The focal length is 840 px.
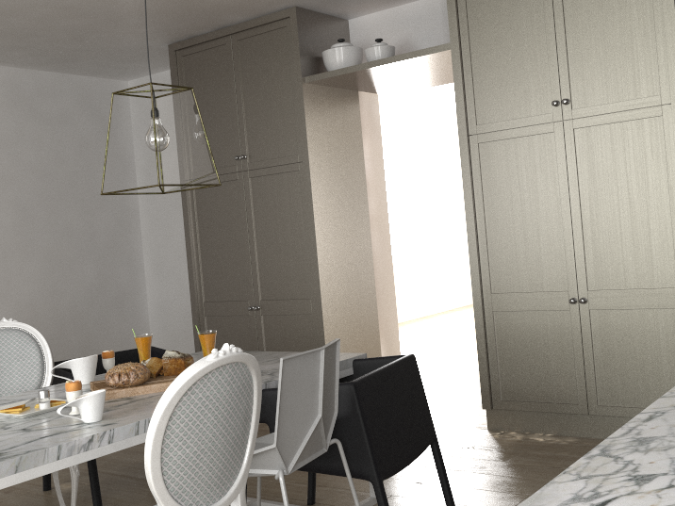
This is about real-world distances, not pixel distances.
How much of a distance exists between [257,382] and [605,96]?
2509 millimetres

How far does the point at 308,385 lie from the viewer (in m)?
2.34

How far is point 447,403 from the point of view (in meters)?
4.98

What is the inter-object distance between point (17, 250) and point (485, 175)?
3.18 m

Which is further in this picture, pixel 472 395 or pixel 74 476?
pixel 472 395

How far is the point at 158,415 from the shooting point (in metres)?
1.76

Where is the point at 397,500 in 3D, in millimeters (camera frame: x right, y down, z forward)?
(231, 963, 3280)

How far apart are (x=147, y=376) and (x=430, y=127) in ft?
26.2

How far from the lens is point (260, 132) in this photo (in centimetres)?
499

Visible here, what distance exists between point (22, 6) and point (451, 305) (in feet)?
23.6

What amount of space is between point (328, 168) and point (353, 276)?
672mm

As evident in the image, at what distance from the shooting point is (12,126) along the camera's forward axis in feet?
18.1

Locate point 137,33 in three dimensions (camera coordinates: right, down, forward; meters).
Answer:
(-1.21, -1.33, 4.99)

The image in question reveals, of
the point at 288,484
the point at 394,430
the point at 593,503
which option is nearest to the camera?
the point at 593,503

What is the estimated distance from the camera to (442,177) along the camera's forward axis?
1047cm

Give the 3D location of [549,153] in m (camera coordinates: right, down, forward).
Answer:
(1.00, -0.47, 3.99)

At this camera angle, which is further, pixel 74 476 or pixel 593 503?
pixel 74 476

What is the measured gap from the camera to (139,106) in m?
6.31

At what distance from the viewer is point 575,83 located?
390cm

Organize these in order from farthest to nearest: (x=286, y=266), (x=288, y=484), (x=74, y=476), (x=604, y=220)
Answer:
(x=286, y=266) → (x=604, y=220) → (x=288, y=484) → (x=74, y=476)

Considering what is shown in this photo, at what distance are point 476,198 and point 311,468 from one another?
77.3 inches

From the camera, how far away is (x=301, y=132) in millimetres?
4778

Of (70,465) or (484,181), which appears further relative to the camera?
(484,181)
